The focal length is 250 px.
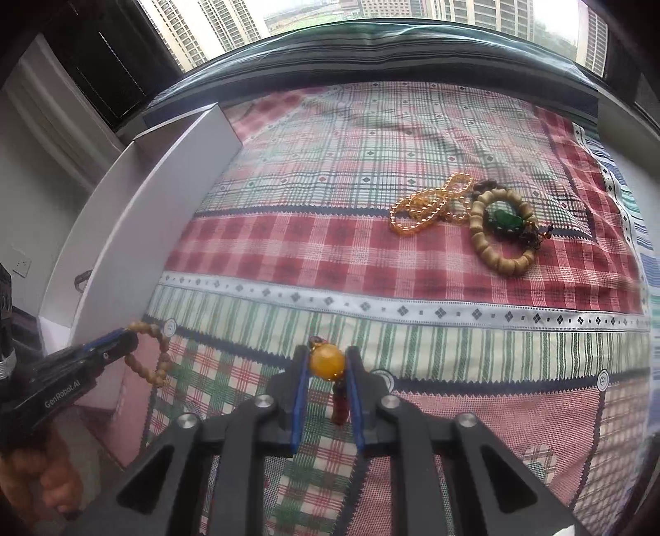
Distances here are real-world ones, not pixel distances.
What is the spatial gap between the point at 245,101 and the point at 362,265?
1.627 ft

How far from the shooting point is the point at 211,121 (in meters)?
0.298

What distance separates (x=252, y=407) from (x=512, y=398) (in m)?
0.201

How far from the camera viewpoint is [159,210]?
27.2cm

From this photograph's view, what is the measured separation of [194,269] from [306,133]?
260 mm

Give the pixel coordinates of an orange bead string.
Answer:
(429,206)

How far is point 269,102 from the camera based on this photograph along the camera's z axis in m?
0.407

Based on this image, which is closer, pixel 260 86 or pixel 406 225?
pixel 406 225

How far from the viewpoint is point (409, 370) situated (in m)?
0.186

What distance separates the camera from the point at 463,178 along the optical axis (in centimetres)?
24.0

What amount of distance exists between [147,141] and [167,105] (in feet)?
0.692

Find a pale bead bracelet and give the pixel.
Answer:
(501, 231)

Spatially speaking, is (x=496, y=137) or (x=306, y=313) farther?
(x=496, y=137)

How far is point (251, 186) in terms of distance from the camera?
32.0 centimetres

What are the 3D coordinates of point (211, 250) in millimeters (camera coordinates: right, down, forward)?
(-142, -43, 291)

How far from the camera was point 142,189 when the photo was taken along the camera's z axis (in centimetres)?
23.8

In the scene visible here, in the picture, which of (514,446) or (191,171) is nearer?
(514,446)

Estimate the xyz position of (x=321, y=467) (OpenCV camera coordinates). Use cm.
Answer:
(-0.4, 14.9, 16.9)

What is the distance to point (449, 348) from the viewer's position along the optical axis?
18.4cm
